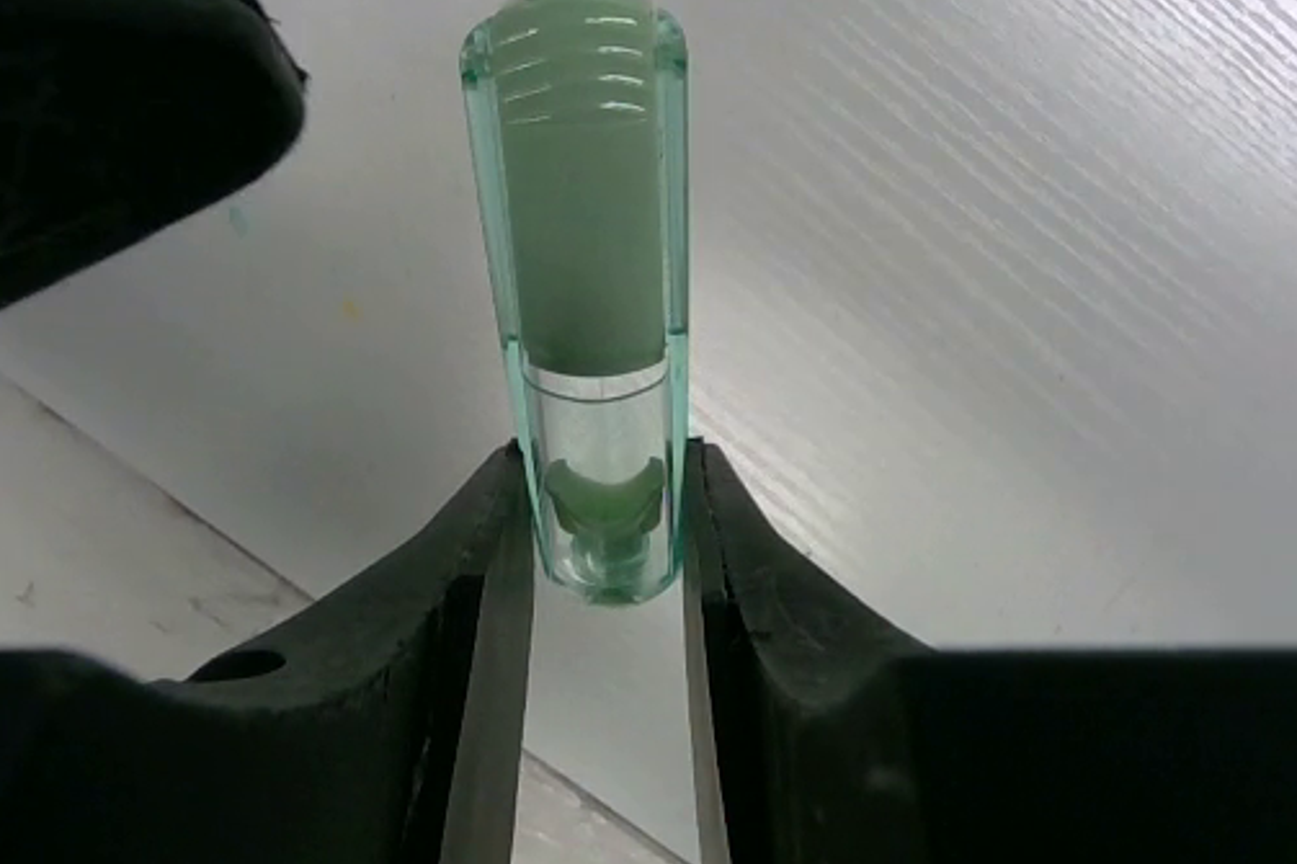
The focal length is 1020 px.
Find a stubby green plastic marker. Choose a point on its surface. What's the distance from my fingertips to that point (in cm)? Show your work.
Where the fingertips would meet: pixel (611, 467), depth: about 14.9 cm
Stubby green plastic marker: pixel (576, 70), depth: about 11.3 cm
Ahead = object depth - fingertip depth = 11.3 - 14.9 = -3.6 cm
Right of the fingertips: about -0.3 cm
Down from the fingertips: about -4.8 cm
Distance = sqrt(ahead^2 + right^2 + down^2) = sqrt((-3.6)^2 + (-0.3)^2 + (-4.8)^2) = 6.0 cm
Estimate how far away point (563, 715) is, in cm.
26.9
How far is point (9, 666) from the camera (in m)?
0.034
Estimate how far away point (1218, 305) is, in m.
0.223
